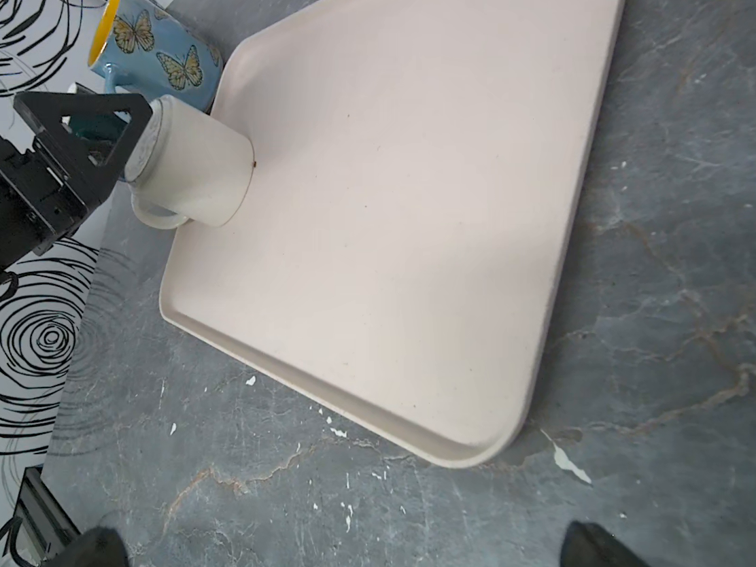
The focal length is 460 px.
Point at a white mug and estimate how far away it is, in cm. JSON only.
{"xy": [190, 163], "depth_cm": 36.6}
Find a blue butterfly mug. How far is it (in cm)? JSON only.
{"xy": [145, 56], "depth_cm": 45.2}
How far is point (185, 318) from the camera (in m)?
0.42
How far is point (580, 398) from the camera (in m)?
0.18
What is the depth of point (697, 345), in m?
0.15
